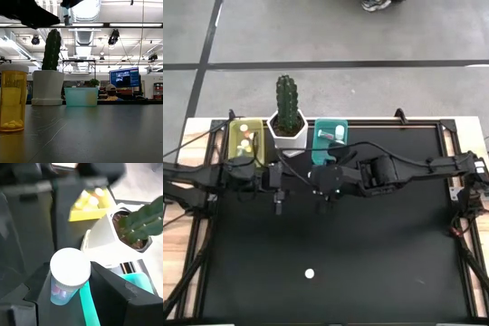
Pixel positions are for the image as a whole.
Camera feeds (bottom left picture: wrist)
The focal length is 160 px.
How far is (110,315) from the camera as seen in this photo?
76 mm

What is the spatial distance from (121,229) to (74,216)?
0.479 ft

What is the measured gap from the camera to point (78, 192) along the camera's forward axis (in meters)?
0.13

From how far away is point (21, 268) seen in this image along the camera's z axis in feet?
1.17

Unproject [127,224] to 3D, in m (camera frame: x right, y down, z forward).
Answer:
(0.098, -0.046, 0.370)

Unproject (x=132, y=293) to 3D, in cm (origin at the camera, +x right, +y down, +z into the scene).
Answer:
(2.0, 2.0, 6.8)

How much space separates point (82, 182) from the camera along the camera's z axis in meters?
0.13

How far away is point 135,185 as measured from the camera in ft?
7.77

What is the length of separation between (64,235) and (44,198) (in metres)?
0.37

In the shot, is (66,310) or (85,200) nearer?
(66,310)

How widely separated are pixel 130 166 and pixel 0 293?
2723mm

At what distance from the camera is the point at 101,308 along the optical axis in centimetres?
8.6

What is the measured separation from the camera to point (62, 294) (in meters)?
0.11

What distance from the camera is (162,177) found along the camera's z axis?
112.24 inches

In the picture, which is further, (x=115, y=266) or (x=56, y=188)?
(x=115, y=266)

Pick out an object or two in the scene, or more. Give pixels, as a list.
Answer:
- small clear blue-tinted medicine bottle [67, 276]

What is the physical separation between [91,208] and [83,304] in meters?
0.26

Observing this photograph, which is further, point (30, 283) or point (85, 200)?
point (85, 200)
